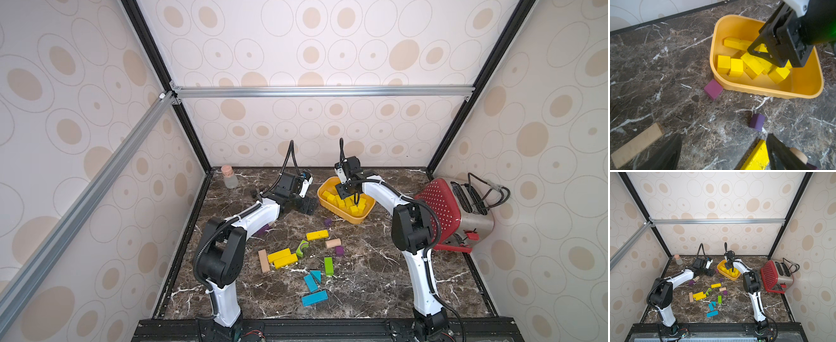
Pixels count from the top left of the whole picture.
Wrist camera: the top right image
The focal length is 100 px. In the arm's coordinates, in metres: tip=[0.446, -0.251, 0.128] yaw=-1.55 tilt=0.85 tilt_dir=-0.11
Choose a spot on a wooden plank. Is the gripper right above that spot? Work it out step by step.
Wooden plank: at (637, 144)
Where the gripper would land: (716, 130)
Offset right in the picture ≈ -0.134 m
Offset up in the picture ≈ -0.018 m
Picture right, in the arm's axes = (cos(yaw), sin(yaw)) = (cos(-1.55), sin(-1.55)) = (0.021, -1.000)
Picture up, in the arm's axes = (-sin(yaw), cos(yaw)) = (1.000, 0.021)
Move = offset right * picture right + offset up * picture up = -0.134 * (0.021, -1.000) + (-0.018) * (1.000, 0.021) = (-0.021, 0.134) m
Target = tip + move = (0.446, -0.251) + (-0.021, 0.134) = (0.425, -0.117) m
Length of the move = sqrt((-0.021)^2 + 0.134^2) = 0.136 m
Lined up (within 0.02 m)? 0.136 >= 0.02, so no
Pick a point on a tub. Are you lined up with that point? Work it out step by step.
Tub: at (772, 91)
Where the gripper would land: (716, 130)
Offset right in the picture ≈ 0.097 m
Offset up in the picture ≈ 0.064 m
Picture right, in the arm's axes = (cos(yaw), sin(yaw)) = (cos(-1.55), sin(-1.55)) = (0.021, -1.000)
Picture up, in the arm's axes = (-sin(yaw), cos(yaw)) = (1.000, 0.021)
Move = offset right * picture right + offset up * picture up = 0.097 * (0.021, -1.000) + 0.064 * (1.000, 0.021) = (0.066, -0.096) m
Target = tip + move = (0.446, -0.251) + (0.066, -0.096) = (0.512, -0.347) m
Length of the move = sqrt(0.066^2 + (-0.096)^2) = 0.116 m
Lined up (within 0.02 m)? 0.116 >= 0.02, so no
